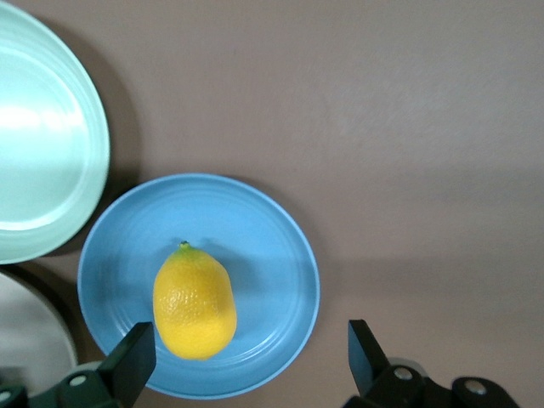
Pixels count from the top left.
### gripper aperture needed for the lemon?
Approximately 2.3 inches.

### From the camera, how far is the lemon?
Maybe 9.1 inches.

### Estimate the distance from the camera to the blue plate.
The camera is 10.8 inches from the blue plate.

